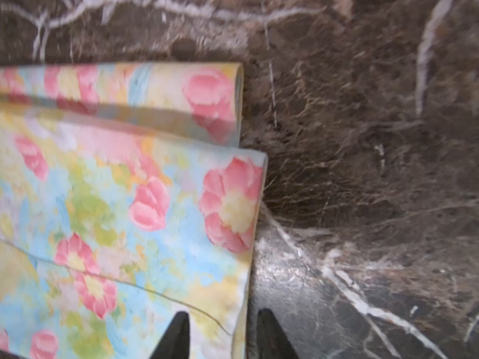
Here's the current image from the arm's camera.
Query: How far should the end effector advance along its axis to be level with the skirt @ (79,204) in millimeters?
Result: ~80 mm
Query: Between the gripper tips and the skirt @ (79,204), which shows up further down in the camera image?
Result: the gripper tips
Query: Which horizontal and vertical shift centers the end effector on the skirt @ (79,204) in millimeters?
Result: left 107 mm, then up 10 mm
